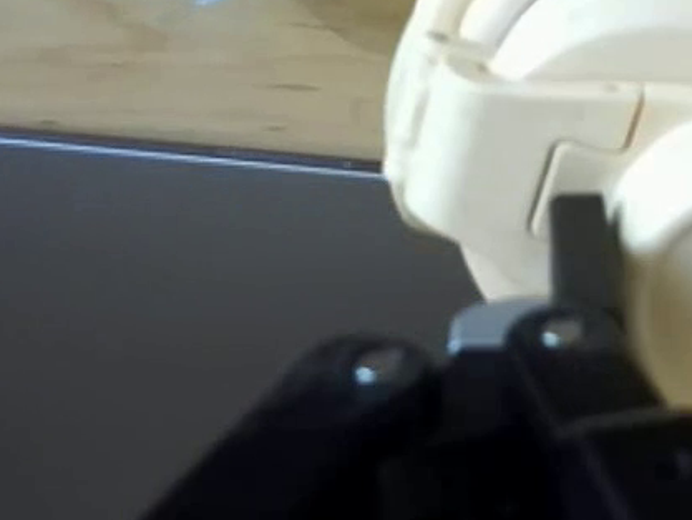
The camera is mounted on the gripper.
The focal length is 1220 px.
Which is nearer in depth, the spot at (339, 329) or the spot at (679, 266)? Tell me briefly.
the spot at (679, 266)

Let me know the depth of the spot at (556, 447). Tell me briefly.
Somewhere near 10.4 centimetres.

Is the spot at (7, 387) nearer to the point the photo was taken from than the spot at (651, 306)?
No

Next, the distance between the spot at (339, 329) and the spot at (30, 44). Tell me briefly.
Roughly 16.0 centimetres.

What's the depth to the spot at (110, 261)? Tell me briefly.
Maybe 49.7 centimetres.

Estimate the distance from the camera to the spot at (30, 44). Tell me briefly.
Estimated at 47.9 centimetres.

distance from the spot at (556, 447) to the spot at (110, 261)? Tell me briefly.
approx 40.8 centimetres

